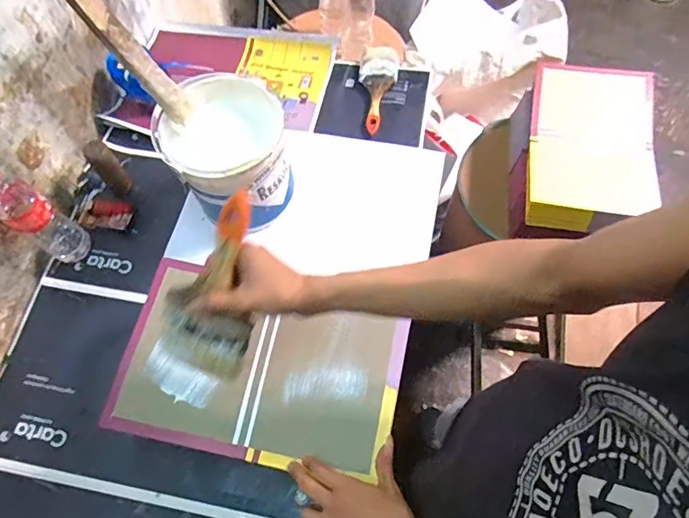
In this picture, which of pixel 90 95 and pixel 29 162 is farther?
pixel 90 95

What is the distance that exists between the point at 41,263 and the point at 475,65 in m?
1.206

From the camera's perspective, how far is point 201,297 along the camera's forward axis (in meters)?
0.476

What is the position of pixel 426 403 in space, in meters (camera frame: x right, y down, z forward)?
(0.264, 0.464, 1.507)

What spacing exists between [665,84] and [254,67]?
88.05 inches

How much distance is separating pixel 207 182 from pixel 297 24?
0.878 meters

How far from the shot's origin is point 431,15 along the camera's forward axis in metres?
1.470

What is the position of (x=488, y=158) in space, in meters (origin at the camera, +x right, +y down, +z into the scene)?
(0.361, -0.251, 1.196)

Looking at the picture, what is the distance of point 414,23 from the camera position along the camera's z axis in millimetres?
1462

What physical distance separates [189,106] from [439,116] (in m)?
0.820

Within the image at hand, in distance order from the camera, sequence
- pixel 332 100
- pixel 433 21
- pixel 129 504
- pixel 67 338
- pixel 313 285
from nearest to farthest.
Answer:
pixel 313 285, pixel 129 504, pixel 67 338, pixel 332 100, pixel 433 21

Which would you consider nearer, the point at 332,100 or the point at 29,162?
the point at 29,162

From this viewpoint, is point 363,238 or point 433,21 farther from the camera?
point 433,21

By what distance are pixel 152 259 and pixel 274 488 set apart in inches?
16.97

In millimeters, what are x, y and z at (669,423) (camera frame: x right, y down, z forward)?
(171, 87, 248)

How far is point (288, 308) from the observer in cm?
46.6

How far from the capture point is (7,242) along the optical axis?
755 millimetres

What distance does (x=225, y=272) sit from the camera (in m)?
0.479

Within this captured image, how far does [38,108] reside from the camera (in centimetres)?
79.2

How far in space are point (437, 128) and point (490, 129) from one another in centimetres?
16.6

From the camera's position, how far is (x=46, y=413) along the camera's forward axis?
2.392 feet

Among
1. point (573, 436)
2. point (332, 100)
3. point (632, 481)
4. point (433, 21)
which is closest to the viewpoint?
point (632, 481)

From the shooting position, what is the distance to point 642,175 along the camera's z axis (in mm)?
1003
